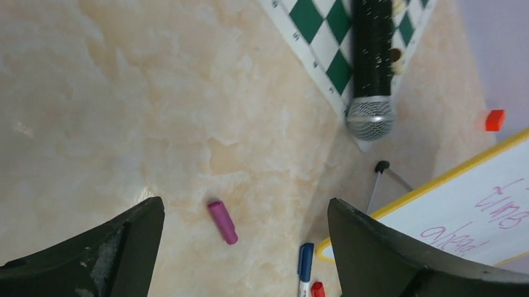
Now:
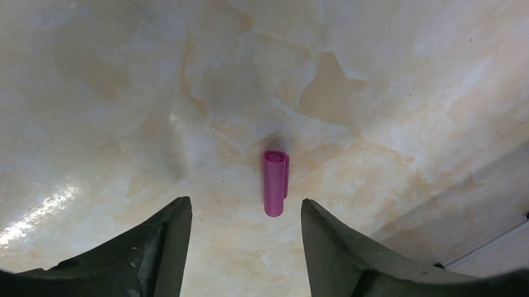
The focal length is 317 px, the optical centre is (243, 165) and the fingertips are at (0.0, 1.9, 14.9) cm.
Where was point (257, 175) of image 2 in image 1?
[211, 223]
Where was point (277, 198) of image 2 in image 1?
[230, 230]
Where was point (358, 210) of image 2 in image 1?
[281, 217]
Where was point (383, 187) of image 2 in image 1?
[285, 194]
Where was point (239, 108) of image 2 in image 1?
[182, 187]
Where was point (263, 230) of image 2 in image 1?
[235, 261]
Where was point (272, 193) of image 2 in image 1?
[226, 228]
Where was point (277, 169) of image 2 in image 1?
[220, 210]
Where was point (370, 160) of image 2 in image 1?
[267, 182]
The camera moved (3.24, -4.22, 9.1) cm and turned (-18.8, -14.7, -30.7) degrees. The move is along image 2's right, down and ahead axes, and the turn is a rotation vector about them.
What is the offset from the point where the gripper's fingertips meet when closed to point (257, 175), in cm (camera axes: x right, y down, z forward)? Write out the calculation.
In image 1: (211, 223)
Lens distortion: small
Without the rotation = (211, 223) rotated by (18.8, 14.7, 30.7) degrees = (292, 120)
Shift in y = 120 - 175 = -55 px
Pixels from centre = 120 - 165 = -45 px
Depth = (focal length × move down - pixels from centre × move ahead) / shift = (317 × (-4.22) - (-45) × 9.1) / (-55) = (-1337.74 - (-409.5)) / (-55) = -928.24 / (-55) = 16.9 cm
Right of the camera = (x - centre x) × depth / focal length = (257 - 243) × 16.9 / 317 = 0.7 cm
Down from the camera = (y - centre y) × depth / focal length = (175 - 165) × 16.9 / 317 = 0.5 cm
From the fingertips = (right, down, depth) - fingertips = (0.7, 0.5, 16.9) - (0.0, 1.9, 14.9) = (0.7, -1.4, 2.0) cm
If I closed now, would that point be between the fingertips? no
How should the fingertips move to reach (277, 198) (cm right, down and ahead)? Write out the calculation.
In image 1: (230, 230)
Lens distortion: small
Without the rotation = (230, 230) rotated by (18.8, 14.7, 30.7) degrees = (305, 135)
Shift in y = 135 - 198 = -63 px
Pixels from centre = 135 - 165 = -30 px
Depth = (focal length × move down - pixels from centre × move ahead) / shift = (317 × (-4.22) - (-30) × 9.1) / (-63) = (-1337.74 - (-273)) / (-63) = -1064.74 / (-63) = 16.9 cm
Right of the camera = (x - centre x) × depth / focal length = (277 - 243) × 16.9 / 317 = 1.8 cm
Down from the camera = (y - centre y) × depth / focal length = (198 - 165) × 16.9 / 317 = 1.8 cm
From the fingertips = (right, down, depth) - fingertips = (1.8, 1.8, 16.9) - (0.0, 1.9, 14.9) = (1.8, -0.1, 2.0) cm
If I closed now, would that point be between the fingertips? maybe
